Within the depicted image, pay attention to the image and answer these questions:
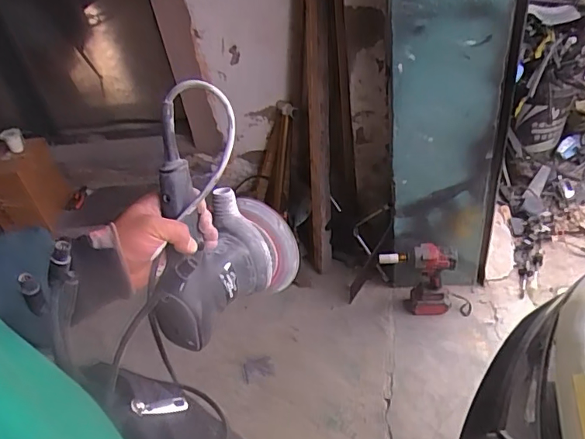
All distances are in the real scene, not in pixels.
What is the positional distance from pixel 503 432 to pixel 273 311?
3.815 feet

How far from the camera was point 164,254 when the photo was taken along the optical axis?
55.8 centimetres

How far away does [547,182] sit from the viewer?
2224 millimetres

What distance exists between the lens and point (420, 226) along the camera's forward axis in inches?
62.93

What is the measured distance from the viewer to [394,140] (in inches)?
55.72

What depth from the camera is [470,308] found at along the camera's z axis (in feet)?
5.507

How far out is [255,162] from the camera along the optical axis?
2.071 metres

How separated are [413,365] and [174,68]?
1.298m

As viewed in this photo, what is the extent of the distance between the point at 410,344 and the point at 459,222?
16.93 inches

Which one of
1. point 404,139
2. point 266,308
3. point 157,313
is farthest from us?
point 266,308

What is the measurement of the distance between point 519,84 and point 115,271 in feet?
6.566

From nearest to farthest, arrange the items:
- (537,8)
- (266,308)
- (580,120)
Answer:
(266,308)
(537,8)
(580,120)

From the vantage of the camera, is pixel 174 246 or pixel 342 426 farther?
pixel 342 426

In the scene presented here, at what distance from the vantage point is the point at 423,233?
161.3cm

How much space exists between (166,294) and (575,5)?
7.218 ft

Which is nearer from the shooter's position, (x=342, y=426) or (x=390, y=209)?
(x=342, y=426)

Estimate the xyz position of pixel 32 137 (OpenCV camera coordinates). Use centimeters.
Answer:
(-110.2, -34.6, 210.3)

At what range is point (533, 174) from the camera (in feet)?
7.452

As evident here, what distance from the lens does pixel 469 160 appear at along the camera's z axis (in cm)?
143.1

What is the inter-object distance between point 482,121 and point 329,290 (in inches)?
31.96

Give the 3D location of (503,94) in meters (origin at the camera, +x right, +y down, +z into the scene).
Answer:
(0.550, -0.326, 1.293)

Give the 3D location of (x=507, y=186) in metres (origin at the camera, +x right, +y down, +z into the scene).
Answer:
(0.941, -0.144, 2.173)

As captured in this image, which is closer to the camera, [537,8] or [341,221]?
[341,221]
